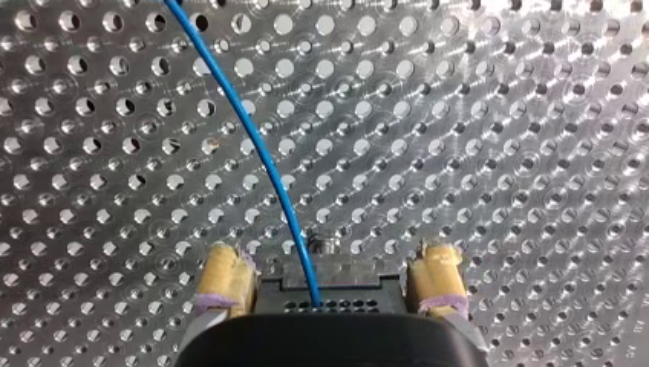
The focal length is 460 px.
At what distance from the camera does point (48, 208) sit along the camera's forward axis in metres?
0.248

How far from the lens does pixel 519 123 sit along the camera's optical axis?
0.241m

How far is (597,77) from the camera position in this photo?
23.4 cm

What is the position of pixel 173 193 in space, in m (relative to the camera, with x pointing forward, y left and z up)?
(0.247, 0.082, 0.002)

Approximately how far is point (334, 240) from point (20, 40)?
183 mm

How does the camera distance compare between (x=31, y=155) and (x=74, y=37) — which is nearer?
(x=74, y=37)

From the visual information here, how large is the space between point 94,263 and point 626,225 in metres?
0.305

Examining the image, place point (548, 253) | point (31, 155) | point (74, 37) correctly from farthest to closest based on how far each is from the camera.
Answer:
point (548, 253)
point (31, 155)
point (74, 37)

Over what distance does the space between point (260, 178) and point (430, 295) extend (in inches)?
5.70

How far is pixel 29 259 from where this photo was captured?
0.259 metres

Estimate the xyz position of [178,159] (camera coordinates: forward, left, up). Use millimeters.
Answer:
(241, 77, 19)

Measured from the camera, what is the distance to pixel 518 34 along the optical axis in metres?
0.224

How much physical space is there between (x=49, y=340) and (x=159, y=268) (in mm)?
87

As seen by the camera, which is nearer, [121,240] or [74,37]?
[74,37]

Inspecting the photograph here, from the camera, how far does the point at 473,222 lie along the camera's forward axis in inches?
10.27

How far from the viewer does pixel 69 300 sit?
0.885ft

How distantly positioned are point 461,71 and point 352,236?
105 mm

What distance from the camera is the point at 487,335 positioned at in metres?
0.291

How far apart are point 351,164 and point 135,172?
114 mm

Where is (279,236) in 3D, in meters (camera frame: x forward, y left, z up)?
(0.259, 0.026, -0.022)

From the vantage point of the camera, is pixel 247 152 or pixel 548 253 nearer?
pixel 247 152

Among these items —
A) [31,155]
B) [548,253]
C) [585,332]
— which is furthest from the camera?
[585,332]

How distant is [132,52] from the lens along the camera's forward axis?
0.723ft
